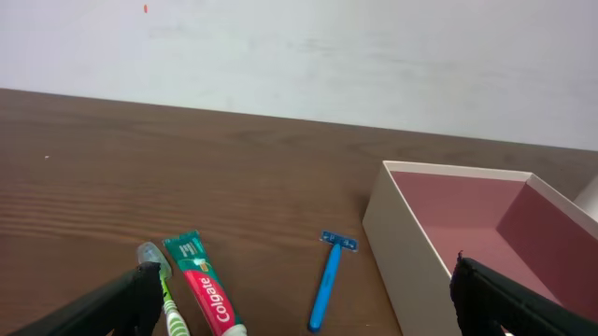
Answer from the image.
1. Which way is the green-white toothbrush at (148, 251) from the fingertips, left or right, and how far?
0.133 metres to the left
2. How much space is there between your fingertips and the toothpaste at (183, 246)?
0.225 metres
3. the depth at the blue razor at (341, 243)?
0.333 metres
4. How far does the arm still need to advance before the fingertips are even with the green-white toothbrush at (148, 251)?
0.132 metres
